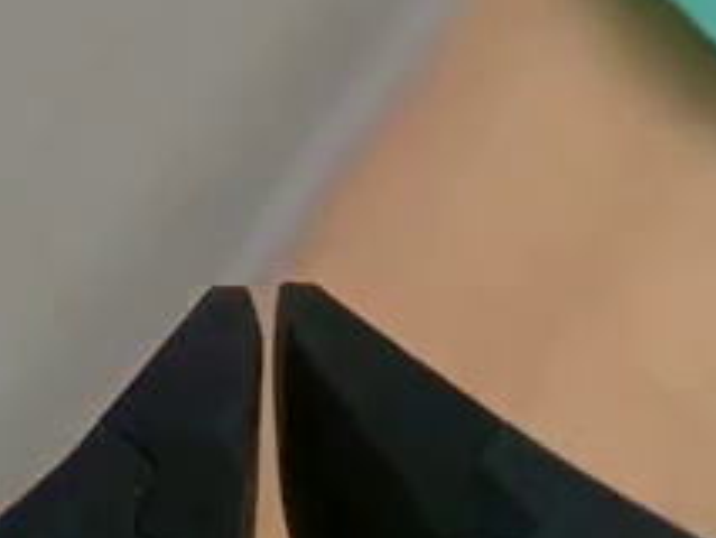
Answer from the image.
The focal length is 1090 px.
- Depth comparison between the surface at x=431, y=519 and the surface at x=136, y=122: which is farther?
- The surface at x=136, y=122
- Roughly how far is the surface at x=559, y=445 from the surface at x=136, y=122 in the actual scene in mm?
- Roughly 139 mm
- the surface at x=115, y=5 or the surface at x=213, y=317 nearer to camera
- The surface at x=213, y=317
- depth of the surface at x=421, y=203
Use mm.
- Roughly 306 mm
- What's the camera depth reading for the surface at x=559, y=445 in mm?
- Roughly 305 mm
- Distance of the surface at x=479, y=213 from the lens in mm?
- Roughly 310 mm
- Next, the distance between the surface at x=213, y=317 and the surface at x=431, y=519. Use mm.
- Roughly 36 mm
